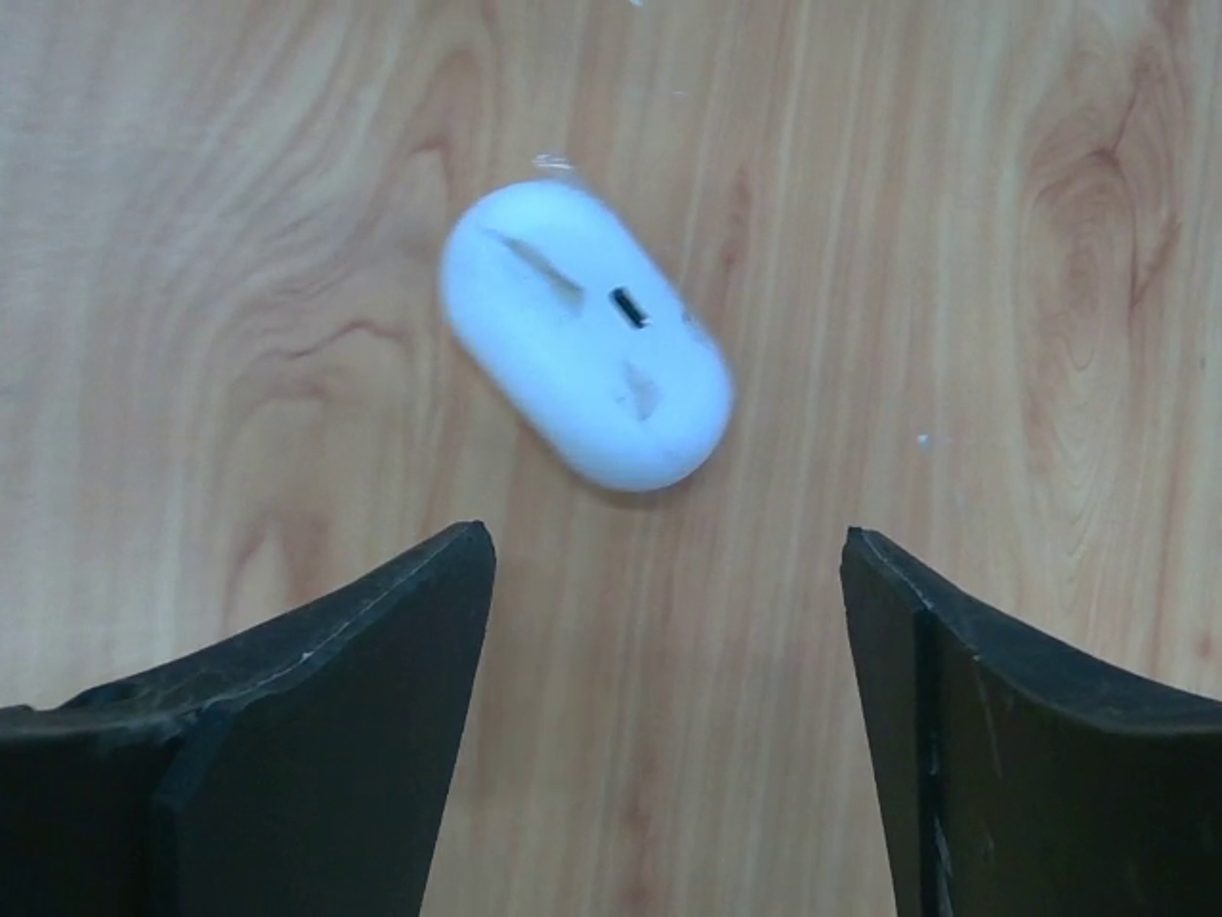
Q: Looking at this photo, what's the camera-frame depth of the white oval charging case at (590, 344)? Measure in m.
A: Looks like 0.155m.
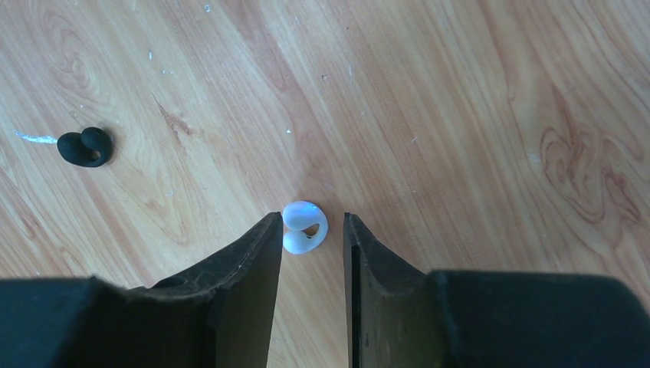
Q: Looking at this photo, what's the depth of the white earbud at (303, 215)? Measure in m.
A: Looks like 0.165m.
